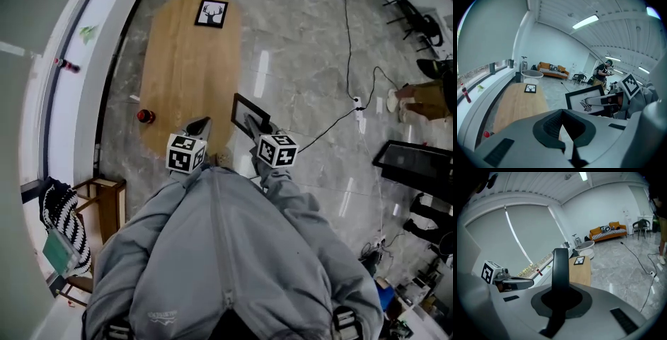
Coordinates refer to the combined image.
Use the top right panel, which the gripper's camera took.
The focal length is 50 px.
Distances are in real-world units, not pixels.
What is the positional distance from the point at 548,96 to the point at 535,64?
2322mm

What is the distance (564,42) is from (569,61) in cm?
125.6

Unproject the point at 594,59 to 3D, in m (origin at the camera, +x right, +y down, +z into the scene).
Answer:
(3.132, -2.395, 4.282)

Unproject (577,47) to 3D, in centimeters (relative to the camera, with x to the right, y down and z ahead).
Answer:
(113.2, -260.0, 317.2)

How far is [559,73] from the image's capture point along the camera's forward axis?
2963 millimetres

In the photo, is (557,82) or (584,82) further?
(584,82)

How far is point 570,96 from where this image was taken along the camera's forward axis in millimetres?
208

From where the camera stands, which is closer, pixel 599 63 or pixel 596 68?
pixel 596 68

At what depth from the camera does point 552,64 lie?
10.328 feet

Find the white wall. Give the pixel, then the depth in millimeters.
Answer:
(551, 45), 2574 millimeters

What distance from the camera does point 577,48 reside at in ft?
10.530

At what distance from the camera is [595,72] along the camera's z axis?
5.646 feet

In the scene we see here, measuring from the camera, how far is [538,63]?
278.1 centimetres

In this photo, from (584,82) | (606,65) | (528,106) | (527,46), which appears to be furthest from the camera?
(584,82)

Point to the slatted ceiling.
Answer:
(555,11)

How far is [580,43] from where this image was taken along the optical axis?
10.028 feet

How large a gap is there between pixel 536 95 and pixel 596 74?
6.553 ft

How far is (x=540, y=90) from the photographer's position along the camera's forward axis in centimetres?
79.2

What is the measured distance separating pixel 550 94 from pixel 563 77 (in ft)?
5.857

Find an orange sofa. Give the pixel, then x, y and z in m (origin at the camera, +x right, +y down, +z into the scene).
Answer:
[551,75], at (-0.565, -0.492, 2.789)
